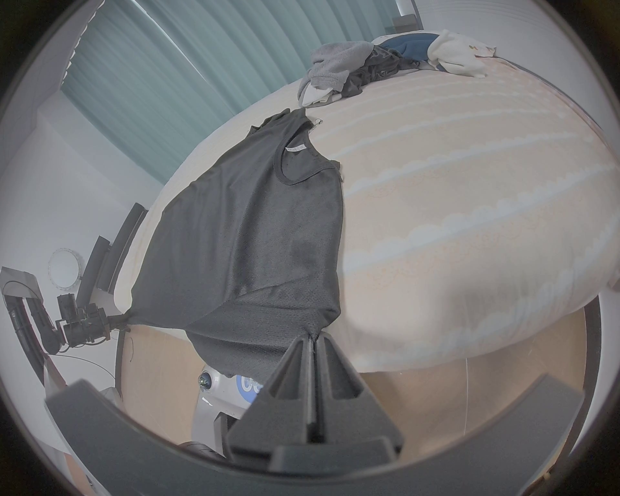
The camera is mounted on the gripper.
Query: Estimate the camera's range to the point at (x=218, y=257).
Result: That's 208 mm.
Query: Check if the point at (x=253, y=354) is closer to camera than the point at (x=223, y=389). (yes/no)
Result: Yes.
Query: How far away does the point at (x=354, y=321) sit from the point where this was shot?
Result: 109 mm from the camera.
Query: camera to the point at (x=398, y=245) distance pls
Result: Roughly 116 mm from the viewpoint.
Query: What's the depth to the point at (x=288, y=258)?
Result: Looks like 154 mm.
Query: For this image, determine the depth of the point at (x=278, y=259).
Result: The point at (x=278, y=259) sits about 160 mm away.
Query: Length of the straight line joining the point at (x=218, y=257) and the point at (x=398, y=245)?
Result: Straight line: 211 mm.
